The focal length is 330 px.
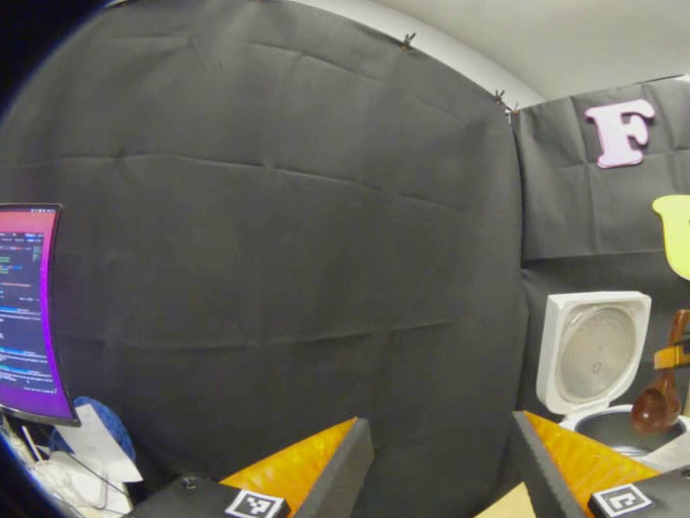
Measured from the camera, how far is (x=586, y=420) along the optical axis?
42.5 centimetres

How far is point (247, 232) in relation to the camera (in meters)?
0.661

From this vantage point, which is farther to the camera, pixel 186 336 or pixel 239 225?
pixel 239 225

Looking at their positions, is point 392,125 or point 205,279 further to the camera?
point 392,125

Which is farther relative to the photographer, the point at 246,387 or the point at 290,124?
the point at 290,124

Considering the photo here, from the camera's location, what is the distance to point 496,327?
3.339 feet

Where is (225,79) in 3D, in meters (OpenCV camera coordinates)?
(-0.326, -0.482, 0.631)

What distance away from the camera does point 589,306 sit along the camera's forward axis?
432mm

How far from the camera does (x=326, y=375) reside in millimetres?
728

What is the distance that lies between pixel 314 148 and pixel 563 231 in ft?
3.103

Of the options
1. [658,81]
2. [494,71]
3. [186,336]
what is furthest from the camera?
[494,71]

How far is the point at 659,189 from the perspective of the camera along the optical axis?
2.213 feet

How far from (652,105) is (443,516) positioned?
2042 millimetres

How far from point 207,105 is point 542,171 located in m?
1.261

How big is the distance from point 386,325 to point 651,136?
48.75 inches

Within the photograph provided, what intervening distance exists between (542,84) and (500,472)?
362.7 cm

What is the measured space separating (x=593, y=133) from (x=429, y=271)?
38.19 inches

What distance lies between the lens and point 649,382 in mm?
601

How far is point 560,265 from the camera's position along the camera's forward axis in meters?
0.986

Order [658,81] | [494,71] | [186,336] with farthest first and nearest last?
[494,71] > [658,81] > [186,336]

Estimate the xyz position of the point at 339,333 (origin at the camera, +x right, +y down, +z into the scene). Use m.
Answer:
(-0.019, 0.202, 0.759)

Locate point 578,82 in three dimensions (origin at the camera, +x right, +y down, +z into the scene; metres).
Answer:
(2.075, -2.074, 2.077)

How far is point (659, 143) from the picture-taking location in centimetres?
67.1
